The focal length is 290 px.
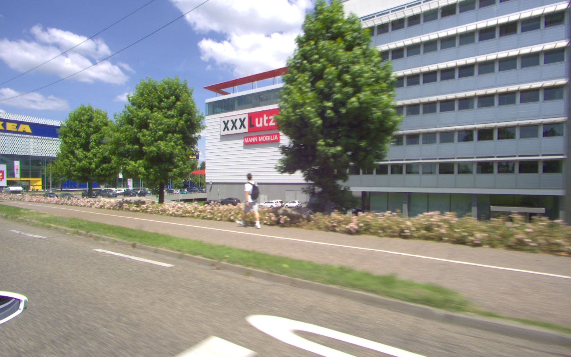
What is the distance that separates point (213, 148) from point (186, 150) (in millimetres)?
60480

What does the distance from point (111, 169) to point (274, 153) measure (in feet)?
142

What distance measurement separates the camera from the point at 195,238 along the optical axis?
7976mm

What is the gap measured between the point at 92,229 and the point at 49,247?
1.95 m

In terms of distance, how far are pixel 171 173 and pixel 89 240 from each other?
324 inches

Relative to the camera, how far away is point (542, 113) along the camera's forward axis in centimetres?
2850

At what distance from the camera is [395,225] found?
7935mm

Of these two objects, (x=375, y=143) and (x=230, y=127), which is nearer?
(x=375, y=143)

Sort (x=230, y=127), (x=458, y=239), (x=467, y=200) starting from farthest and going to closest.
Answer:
(x=230, y=127)
(x=467, y=200)
(x=458, y=239)

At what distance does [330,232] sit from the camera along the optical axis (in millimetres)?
8690

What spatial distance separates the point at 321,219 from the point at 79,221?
30.6ft

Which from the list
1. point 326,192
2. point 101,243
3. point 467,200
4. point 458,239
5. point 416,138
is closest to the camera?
point 458,239

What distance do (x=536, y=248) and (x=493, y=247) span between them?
72 cm

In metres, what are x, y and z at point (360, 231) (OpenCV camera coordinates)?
(2.14, 1.32, 8.39)

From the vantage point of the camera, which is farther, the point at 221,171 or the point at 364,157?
the point at 221,171

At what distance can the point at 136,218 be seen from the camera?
42.5 feet

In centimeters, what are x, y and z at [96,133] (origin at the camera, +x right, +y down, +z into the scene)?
(-1591, -411, 2453)

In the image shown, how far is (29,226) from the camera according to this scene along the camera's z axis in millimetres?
11216

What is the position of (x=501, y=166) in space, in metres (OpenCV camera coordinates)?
(22.38, -1.73, 30.34)

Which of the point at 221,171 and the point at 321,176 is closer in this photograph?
the point at 321,176

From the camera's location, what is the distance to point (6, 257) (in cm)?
617

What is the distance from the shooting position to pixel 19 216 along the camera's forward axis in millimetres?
13821

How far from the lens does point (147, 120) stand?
1578 centimetres
